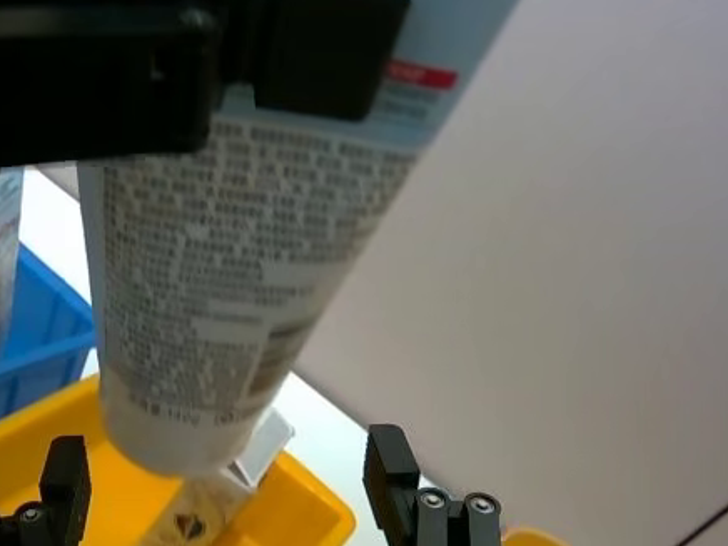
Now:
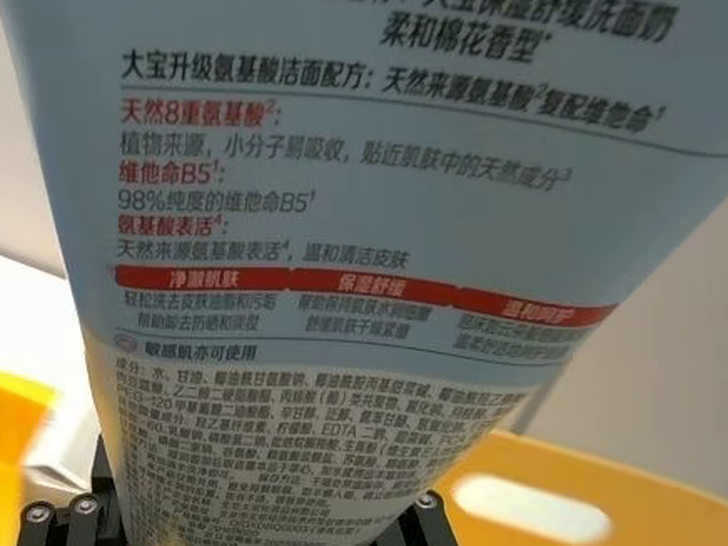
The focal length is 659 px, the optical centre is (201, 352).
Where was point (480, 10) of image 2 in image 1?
out of view
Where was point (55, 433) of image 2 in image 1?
hidden
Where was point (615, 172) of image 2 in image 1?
out of view
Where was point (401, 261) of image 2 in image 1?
out of view
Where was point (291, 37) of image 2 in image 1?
out of view
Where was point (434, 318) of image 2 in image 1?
out of view
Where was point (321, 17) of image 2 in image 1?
out of view
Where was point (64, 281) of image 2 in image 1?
hidden
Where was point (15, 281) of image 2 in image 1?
hidden
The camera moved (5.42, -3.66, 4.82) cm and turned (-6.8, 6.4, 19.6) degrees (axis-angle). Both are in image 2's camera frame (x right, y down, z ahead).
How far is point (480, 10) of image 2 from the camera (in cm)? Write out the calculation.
Match in image 1: out of view, so can't triangulate
Estimated depth: about 5.5 cm
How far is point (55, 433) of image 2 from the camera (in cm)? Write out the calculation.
Match in image 1: hidden, so can't triangulate
Estimated depth: about 30.8 cm
